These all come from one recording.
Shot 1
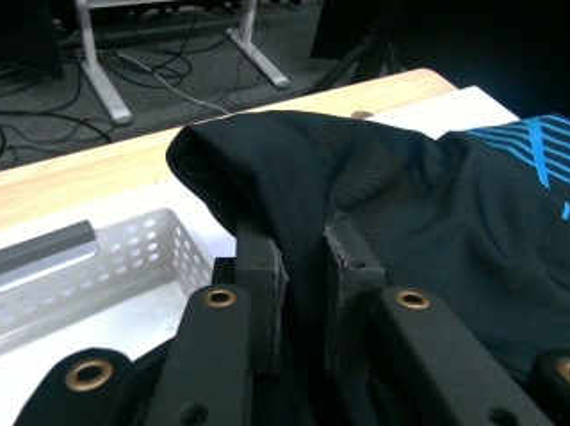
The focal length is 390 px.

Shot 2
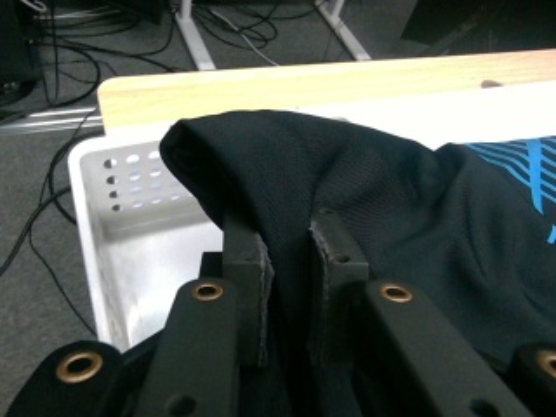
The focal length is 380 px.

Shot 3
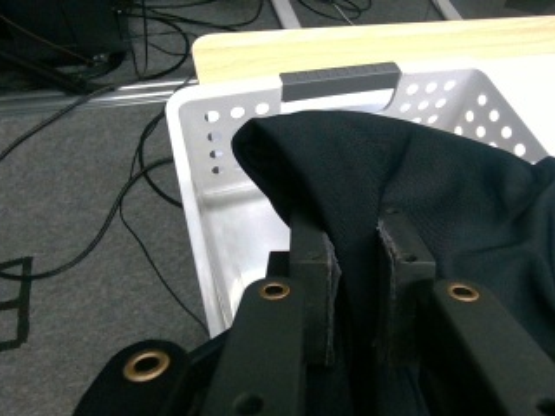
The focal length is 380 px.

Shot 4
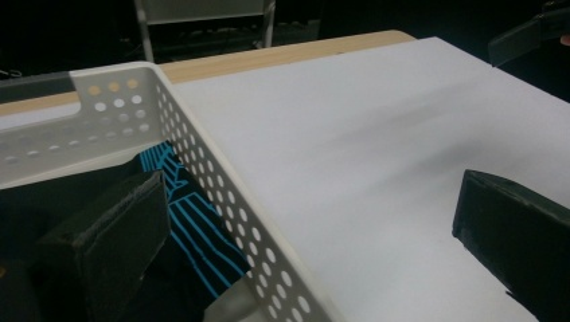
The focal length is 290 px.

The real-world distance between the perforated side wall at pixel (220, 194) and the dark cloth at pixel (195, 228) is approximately 0.03 m.
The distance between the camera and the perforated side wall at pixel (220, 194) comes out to 0.19 m.
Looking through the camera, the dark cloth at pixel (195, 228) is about 0.19 m away.
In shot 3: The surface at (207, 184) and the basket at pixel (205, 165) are 0.02 m apart.
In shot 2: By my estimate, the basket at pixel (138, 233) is 0.29 m from the camera.
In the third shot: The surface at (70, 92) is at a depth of 1.18 m.
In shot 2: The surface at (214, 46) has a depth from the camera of 1.55 m.
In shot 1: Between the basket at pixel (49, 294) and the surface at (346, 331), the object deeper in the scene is the basket at pixel (49, 294).
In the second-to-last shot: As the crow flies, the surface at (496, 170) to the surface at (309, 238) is 0.09 m.
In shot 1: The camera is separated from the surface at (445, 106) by 0.65 m.
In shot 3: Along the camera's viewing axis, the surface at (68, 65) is 1.18 m out.
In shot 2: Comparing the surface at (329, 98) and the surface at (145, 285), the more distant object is the surface at (329, 98).
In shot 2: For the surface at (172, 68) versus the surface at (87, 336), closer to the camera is the surface at (87, 336).
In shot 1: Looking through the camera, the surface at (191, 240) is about 0.29 m away.
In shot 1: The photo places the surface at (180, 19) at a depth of 1.94 m.
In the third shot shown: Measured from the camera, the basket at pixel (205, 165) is 0.25 m away.
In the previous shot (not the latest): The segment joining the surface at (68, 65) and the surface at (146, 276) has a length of 0.72 m.
